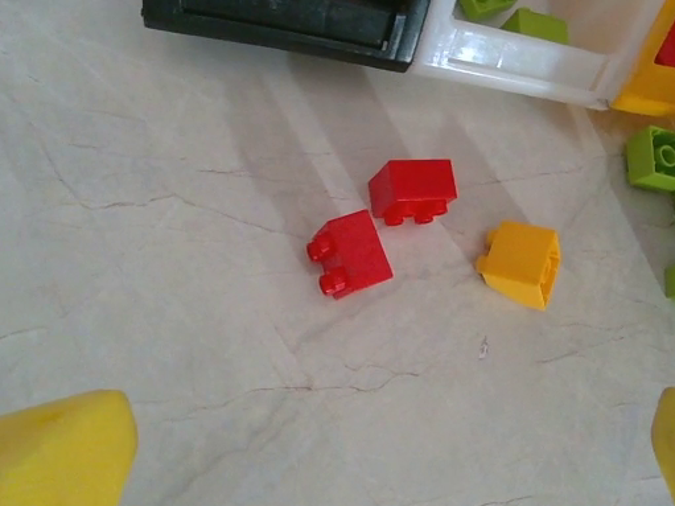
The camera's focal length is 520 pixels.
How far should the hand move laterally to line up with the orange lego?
right 63 mm
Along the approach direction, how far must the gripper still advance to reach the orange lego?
149 mm
